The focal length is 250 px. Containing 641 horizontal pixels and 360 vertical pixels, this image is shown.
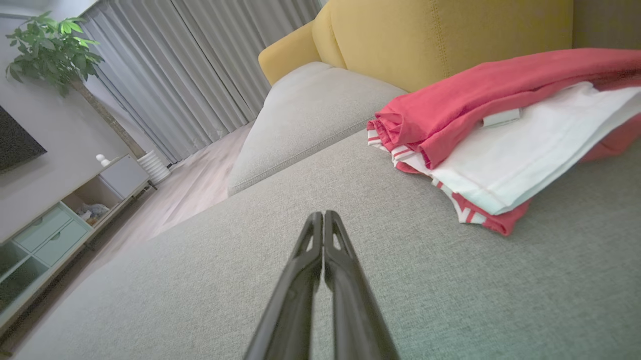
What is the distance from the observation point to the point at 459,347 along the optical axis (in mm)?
131

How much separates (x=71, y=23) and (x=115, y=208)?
6.776 feet

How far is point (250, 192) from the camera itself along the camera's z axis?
42.6cm

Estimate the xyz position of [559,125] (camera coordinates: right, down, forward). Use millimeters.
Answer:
(159, -50, 158)

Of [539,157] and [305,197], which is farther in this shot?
[305,197]

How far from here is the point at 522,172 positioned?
0.520ft

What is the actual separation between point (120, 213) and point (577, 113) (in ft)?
11.819

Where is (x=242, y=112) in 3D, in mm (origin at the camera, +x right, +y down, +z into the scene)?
(-1147, -1294, 3616)

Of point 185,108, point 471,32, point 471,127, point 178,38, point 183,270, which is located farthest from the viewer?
point 185,108

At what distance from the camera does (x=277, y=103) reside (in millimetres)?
1163

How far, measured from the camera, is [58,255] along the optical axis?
1.699 metres

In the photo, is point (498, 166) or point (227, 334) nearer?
point (498, 166)

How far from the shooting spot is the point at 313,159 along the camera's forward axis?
1.366 feet

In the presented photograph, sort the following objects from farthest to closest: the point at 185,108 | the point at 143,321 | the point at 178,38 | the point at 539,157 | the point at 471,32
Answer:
the point at 185,108 → the point at 178,38 → the point at 471,32 → the point at 143,321 → the point at 539,157

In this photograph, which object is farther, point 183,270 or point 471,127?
point 183,270

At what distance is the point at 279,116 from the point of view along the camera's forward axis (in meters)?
0.890

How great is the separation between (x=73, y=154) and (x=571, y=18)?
3.604 meters

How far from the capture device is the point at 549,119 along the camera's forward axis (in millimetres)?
165

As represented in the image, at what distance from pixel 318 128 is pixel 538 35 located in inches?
19.23

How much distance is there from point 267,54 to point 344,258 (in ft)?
9.880

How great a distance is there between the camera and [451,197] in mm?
192

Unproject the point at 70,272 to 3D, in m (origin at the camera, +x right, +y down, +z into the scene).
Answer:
(-2.034, 0.589, 1.922)

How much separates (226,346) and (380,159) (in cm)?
24.5
